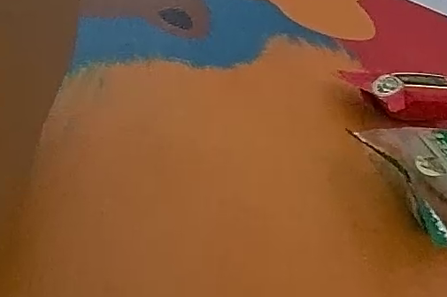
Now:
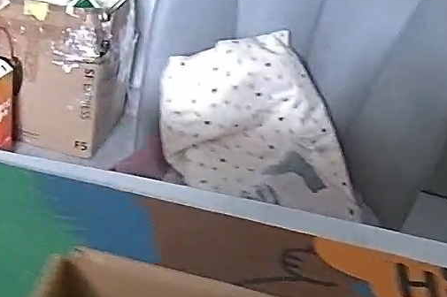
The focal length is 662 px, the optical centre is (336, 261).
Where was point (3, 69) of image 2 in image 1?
out of view
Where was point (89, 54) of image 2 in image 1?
out of view
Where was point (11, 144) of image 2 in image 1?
out of view
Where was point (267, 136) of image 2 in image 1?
out of view
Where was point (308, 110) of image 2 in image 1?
out of view
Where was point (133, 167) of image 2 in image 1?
out of view
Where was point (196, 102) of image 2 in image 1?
out of view
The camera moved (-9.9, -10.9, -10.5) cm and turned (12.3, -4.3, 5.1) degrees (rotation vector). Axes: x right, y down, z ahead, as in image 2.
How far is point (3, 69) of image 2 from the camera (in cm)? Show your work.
Match in image 1: out of view, so can't triangulate
Depth by eye ≈ 149.6 cm
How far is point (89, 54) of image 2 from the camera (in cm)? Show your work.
Match in image 1: out of view, so can't triangulate
Depth by eye ≈ 155.6 cm
